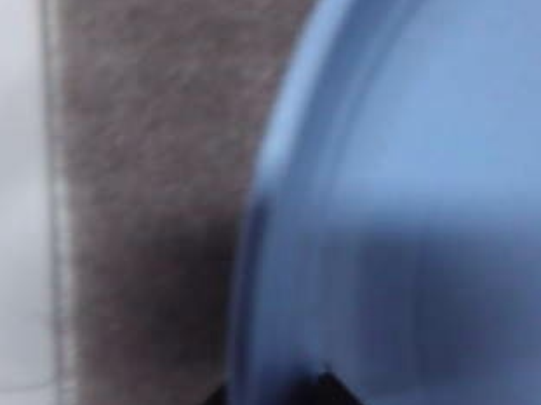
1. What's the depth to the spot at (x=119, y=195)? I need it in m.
About 0.126 meters
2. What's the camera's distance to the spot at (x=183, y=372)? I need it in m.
About 0.131 meters
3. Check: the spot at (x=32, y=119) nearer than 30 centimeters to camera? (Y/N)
Y
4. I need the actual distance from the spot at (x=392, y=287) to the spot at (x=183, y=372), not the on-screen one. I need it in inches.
About 1.5 inches
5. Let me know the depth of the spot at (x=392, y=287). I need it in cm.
About 12.8 centimeters
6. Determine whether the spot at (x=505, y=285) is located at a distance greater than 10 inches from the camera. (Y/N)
N
